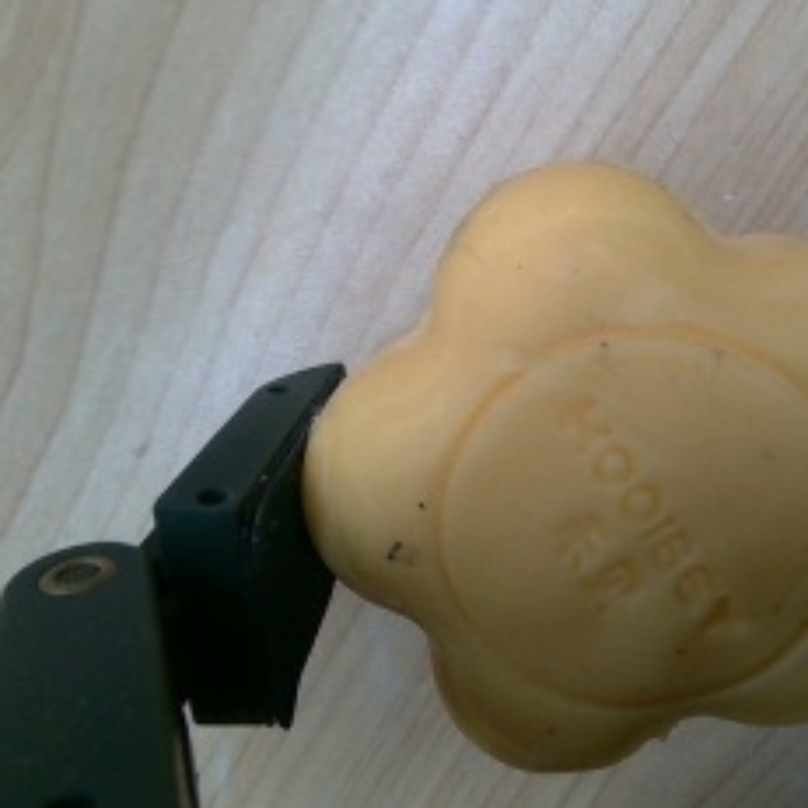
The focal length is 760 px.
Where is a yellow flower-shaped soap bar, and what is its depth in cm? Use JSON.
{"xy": [613, 456], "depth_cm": 6.1}
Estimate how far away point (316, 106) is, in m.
0.10
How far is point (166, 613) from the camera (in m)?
0.07
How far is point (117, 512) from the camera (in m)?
0.12
